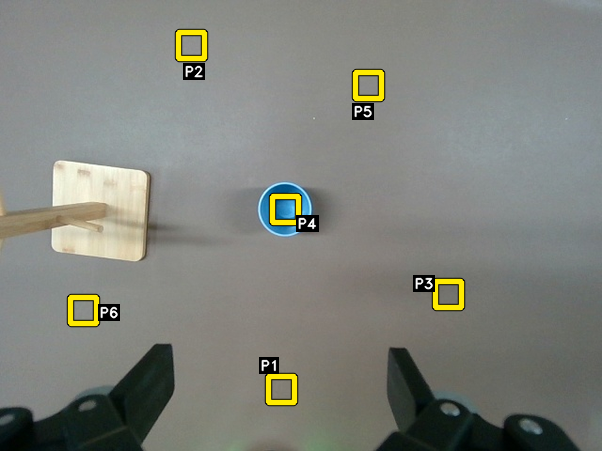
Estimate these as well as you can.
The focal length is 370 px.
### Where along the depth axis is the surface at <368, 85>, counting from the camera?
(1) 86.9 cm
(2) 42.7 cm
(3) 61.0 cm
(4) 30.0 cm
(3)

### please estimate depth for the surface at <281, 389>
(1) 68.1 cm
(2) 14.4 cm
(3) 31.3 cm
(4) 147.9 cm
(1)

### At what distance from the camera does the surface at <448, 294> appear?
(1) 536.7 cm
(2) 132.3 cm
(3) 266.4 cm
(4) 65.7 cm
(4)

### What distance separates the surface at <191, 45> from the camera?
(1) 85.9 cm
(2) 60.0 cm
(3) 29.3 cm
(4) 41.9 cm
(2)

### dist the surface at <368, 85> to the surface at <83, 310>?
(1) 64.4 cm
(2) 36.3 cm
(1)

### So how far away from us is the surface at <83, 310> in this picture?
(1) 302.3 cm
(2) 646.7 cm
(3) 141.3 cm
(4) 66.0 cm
(4)

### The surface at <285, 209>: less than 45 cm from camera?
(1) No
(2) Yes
(1)

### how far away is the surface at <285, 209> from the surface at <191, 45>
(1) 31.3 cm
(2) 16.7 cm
(1)

